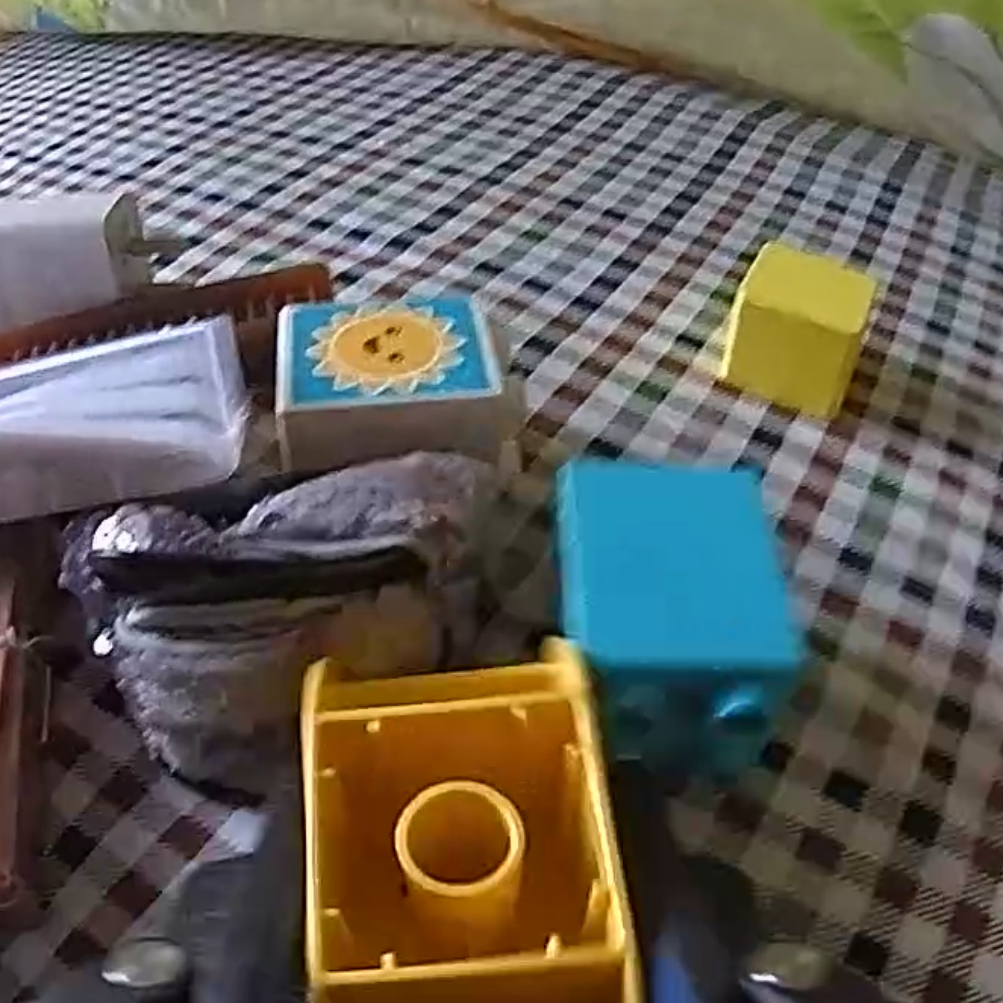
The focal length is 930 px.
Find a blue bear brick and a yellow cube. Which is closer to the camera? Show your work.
Blue bear brick: at (678, 606), depth ≈ 12.3 cm
Yellow cube: at (796, 320), depth ≈ 18.4 cm
Depths: 12.3 < 18.4
Closer to the camera: blue bear brick
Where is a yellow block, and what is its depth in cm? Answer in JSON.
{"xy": [467, 921], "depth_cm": 9.7}
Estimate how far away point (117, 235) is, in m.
0.198
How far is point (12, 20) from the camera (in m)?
0.409
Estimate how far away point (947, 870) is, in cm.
12.5
